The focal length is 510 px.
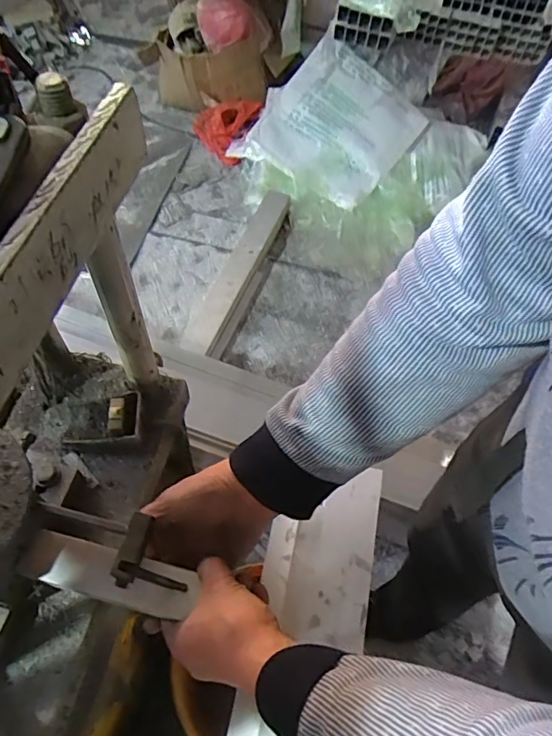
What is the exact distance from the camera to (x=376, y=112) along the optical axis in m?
1.85

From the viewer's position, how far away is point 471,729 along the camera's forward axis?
0.23 metres

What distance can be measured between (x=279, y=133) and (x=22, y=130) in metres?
1.66

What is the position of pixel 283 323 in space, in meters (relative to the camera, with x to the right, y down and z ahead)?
(0.019, -0.123, 1.518)

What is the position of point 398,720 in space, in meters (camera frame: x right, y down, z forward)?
(0.063, 0.182, 0.252)

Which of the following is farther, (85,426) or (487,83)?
(487,83)

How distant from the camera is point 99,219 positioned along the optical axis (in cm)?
30.8

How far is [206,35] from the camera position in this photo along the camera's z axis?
1.84 meters

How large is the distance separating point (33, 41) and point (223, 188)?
0.97m

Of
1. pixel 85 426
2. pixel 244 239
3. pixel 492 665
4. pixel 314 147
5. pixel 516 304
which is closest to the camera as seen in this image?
pixel 516 304

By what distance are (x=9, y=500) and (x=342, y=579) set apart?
509 mm

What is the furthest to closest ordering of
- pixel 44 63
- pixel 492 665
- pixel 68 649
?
pixel 44 63 → pixel 492 665 → pixel 68 649

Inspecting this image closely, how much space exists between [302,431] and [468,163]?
1749 mm

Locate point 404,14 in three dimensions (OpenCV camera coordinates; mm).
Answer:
(314, -867, 1366)

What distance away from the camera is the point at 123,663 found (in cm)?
67.9

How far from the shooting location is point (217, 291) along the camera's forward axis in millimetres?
1503

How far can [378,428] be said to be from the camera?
38.4 centimetres

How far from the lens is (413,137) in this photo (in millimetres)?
1854

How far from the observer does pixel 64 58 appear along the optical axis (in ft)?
6.92

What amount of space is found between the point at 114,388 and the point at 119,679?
16.60 inches

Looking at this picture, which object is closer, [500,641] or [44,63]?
[500,641]

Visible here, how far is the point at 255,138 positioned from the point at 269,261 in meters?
0.48

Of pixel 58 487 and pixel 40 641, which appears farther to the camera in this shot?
pixel 58 487
